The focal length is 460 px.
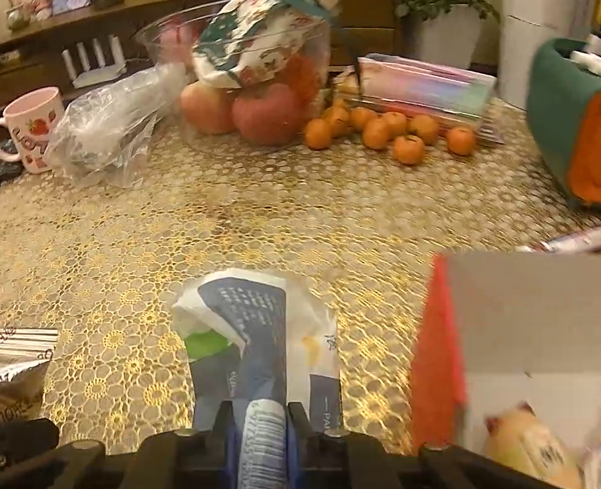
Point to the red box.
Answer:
(439, 358)

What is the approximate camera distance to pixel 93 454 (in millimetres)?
76

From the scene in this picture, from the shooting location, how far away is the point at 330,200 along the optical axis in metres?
0.447

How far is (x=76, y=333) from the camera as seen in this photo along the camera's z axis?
341 mm

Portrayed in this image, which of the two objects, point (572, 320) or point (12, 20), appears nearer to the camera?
point (572, 320)

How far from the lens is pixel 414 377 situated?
10.60 inches

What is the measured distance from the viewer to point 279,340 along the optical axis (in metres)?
0.122

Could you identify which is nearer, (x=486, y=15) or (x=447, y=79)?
(x=447, y=79)

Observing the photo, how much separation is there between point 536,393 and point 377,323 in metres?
0.126

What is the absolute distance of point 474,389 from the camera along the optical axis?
0.922 feet

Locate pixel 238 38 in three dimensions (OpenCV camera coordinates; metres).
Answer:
(-0.064, -0.230, 0.479)

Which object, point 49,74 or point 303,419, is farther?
point 49,74

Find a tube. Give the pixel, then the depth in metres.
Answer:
(586, 239), 0.369 metres

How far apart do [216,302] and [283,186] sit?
349 millimetres

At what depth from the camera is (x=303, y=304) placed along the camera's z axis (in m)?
0.136

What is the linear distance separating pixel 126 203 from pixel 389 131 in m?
0.295

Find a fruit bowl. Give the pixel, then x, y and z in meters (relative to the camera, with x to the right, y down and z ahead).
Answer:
(248, 64), at (-0.052, -0.192, 0.467)

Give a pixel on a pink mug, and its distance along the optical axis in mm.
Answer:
[32, 126], 509 mm

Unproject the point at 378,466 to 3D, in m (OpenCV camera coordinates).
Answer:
(0.015, 0.039, 0.077)

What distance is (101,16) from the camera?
58.77 inches

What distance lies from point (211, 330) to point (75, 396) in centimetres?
23.5

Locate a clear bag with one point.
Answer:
(111, 126)
